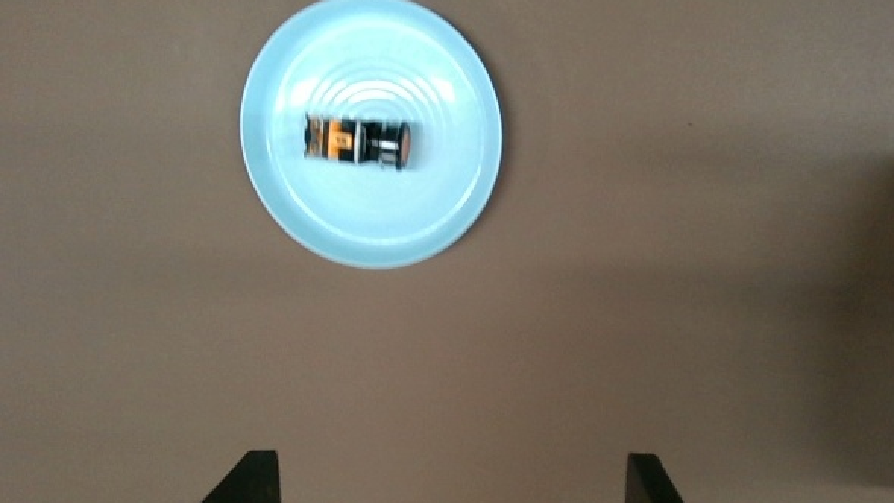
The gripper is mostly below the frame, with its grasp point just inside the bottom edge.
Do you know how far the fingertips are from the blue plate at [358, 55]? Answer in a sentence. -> Distance is 32.5 cm.
